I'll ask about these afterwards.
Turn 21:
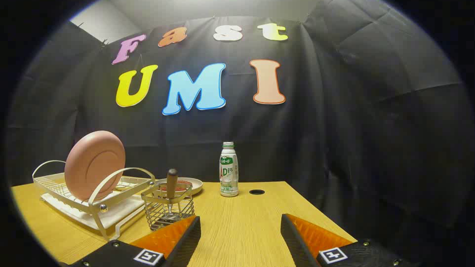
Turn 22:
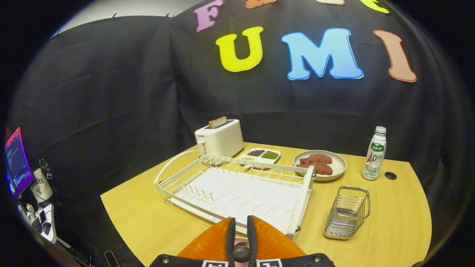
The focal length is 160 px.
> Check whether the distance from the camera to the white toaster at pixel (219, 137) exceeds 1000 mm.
No.
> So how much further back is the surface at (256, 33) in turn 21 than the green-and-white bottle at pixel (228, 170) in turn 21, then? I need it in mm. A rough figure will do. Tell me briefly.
Estimated 345 mm.
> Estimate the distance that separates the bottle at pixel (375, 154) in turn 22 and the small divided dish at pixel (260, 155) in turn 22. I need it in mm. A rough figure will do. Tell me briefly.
Around 470 mm, point to point.
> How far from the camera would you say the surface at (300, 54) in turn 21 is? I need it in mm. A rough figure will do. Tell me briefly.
Roughly 788 mm from the viewpoint.
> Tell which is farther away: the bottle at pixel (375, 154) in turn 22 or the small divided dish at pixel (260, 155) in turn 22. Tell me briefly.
The small divided dish lies farther out.
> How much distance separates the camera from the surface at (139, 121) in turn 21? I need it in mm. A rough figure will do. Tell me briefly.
I'd say 787 mm.
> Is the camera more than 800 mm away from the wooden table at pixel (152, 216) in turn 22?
No.
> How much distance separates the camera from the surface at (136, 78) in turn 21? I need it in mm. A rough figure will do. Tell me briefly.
Maybe 827 mm.
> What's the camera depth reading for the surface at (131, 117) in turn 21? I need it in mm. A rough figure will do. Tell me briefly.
About 792 mm from the camera.
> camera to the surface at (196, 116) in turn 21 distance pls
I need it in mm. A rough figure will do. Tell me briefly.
Approximately 757 mm.
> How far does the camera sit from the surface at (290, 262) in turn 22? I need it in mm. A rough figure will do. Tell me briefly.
Estimated at 53 mm.
